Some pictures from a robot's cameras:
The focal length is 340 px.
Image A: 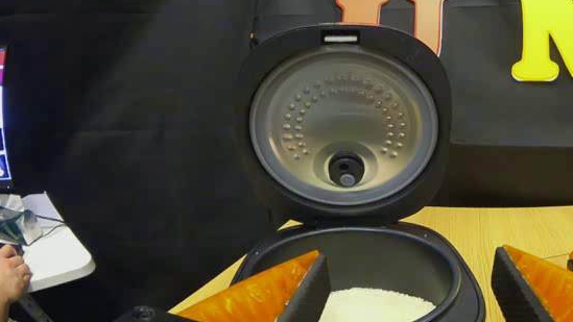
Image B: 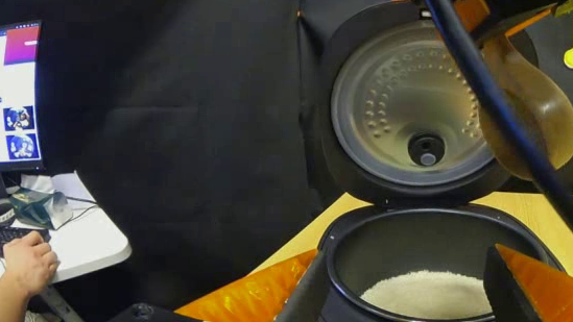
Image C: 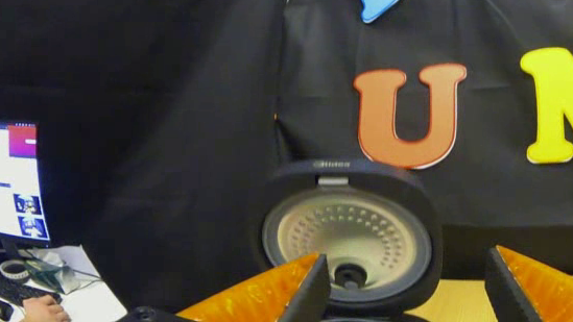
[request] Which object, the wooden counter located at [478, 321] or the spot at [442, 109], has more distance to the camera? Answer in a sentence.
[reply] Given the wooden counter located at [478, 321] and the spot at [442, 109], the farther one from the lens is the spot at [442, 109].
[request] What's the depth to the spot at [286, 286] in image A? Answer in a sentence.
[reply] The spot at [286, 286] in image A appears at a camera distance of 12.6 cm.
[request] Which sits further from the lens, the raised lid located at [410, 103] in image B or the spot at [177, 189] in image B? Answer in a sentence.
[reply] Looking at the spot at [177, 189] in image B and the raised lid located at [410, 103] in image B, the one further back is the spot at [177, 189] in image B.
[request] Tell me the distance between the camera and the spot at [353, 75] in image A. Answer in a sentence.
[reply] The photo places the spot at [353, 75] in image A at a depth of 28.0 cm.
